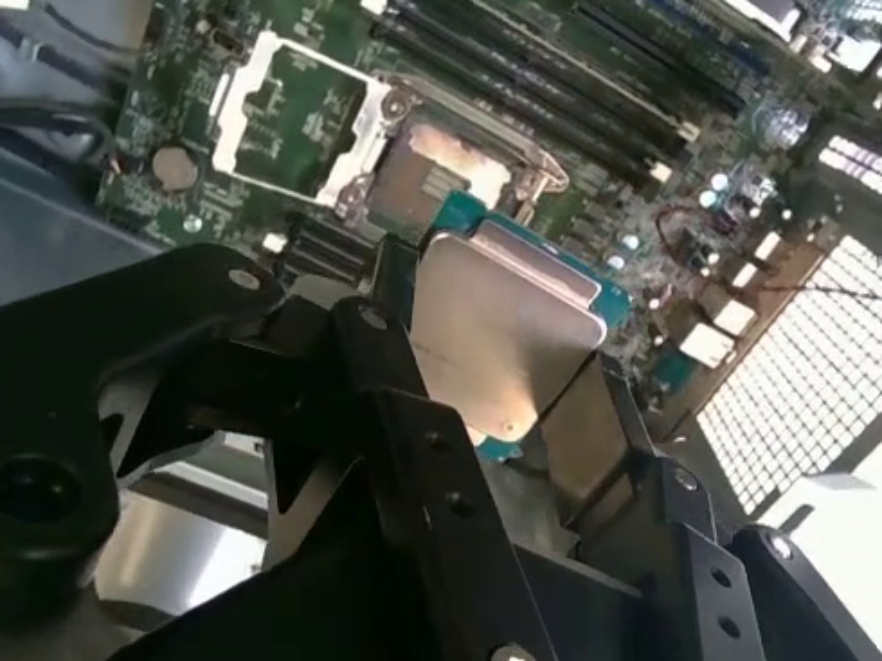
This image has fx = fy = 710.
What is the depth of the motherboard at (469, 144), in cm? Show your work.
Physical size ≈ 31.6 cm
Endpoints: (117, 144), (794, 144)
Size in pixels = 794 − 117 = 677 px
Depth = focal length × physical size ÷ size in pixels = 710 × 31.6 ÷ 677 = 33.1 cm
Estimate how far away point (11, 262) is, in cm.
34.2
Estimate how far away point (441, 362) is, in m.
0.15
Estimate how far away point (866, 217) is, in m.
0.29
